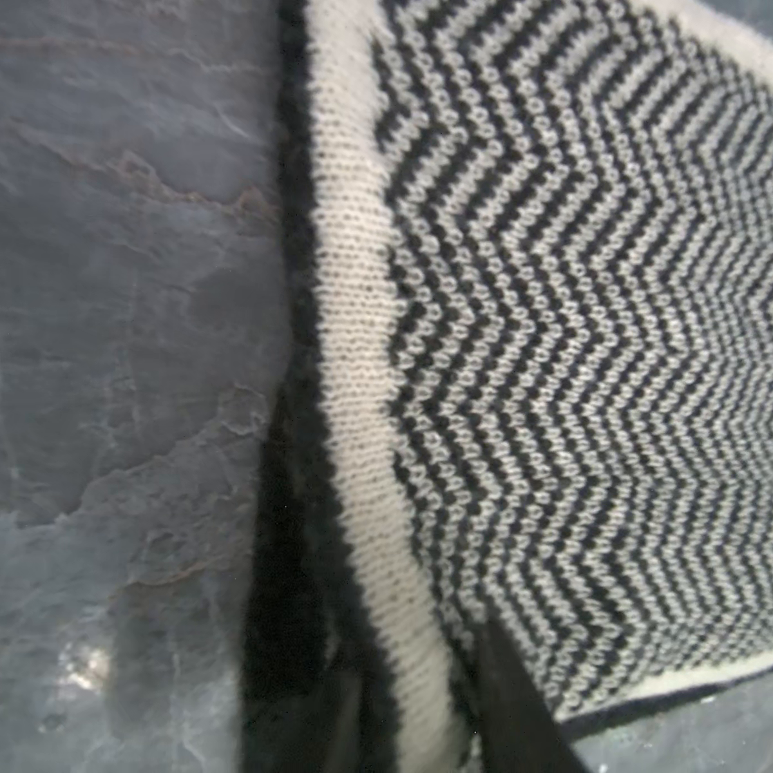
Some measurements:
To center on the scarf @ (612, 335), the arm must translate right.
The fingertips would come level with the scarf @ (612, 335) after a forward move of 6.2 centimeters.
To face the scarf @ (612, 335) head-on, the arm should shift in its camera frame up.
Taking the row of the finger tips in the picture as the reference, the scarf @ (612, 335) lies above it.
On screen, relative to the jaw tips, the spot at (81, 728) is lower.
